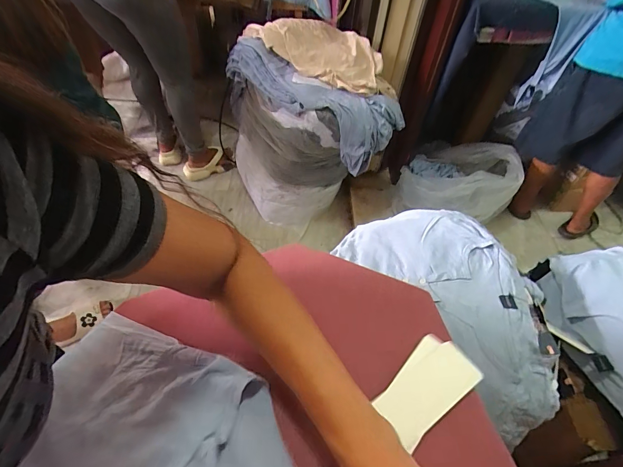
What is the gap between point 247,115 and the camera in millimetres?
1501

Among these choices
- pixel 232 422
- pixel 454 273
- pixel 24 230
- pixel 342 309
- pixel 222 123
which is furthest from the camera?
pixel 222 123

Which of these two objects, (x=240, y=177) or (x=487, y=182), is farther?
(x=240, y=177)

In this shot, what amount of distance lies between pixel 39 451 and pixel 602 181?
186.3 cm

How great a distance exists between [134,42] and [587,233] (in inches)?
81.05

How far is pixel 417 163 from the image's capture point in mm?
1608

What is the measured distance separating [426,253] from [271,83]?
0.839 m

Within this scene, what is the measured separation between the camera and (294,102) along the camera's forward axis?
1.132 meters

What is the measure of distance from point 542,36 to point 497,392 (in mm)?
1289

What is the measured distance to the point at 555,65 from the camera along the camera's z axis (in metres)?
1.289

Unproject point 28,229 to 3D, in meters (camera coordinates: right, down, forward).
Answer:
(-0.146, -0.002, 0.174)

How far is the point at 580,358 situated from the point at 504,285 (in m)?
0.228

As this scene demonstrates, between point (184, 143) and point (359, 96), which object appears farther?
point (184, 143)

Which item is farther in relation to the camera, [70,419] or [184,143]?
[184,143]

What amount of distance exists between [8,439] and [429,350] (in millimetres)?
346

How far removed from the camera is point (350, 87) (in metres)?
1.148

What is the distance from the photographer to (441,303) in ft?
1.831

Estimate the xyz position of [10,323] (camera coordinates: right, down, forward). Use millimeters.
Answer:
(-161, 48, 181)

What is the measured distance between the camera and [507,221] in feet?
5.177

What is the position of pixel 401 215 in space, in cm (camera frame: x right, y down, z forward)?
(20.5, -4.0, 77.1)

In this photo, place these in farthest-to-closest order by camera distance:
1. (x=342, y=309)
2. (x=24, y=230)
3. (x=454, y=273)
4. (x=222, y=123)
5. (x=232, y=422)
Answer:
1. (x=222, y=123)
2. (x=454, y=273)
3. (x=342, y=309)
4. (x=232, y=422)
5. (x=24, y=230)

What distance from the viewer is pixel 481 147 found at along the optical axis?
157.1cm

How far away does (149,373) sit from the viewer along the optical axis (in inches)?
13.38
